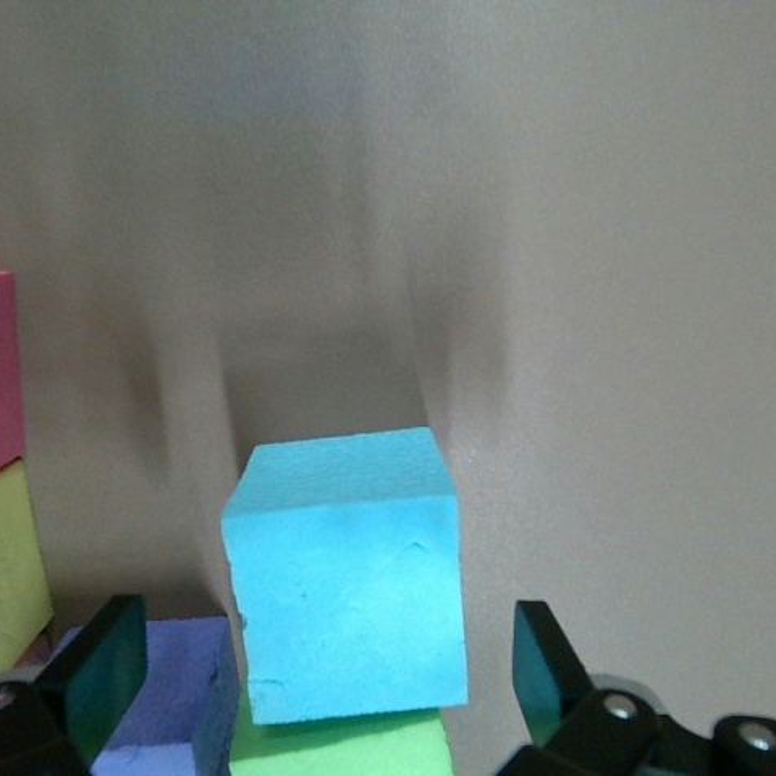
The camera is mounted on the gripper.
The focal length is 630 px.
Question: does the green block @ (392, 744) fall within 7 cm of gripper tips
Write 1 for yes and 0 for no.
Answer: 1

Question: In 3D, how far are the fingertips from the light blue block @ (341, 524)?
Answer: The Euclidean distance from the gripper fingertips to the light blue block @ (341, 524) is 3.4 cm.

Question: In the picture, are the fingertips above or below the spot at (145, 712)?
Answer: In the picture, the fingertips are above the spot at (145, 712).

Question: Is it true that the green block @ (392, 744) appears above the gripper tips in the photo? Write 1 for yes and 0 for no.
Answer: 0.

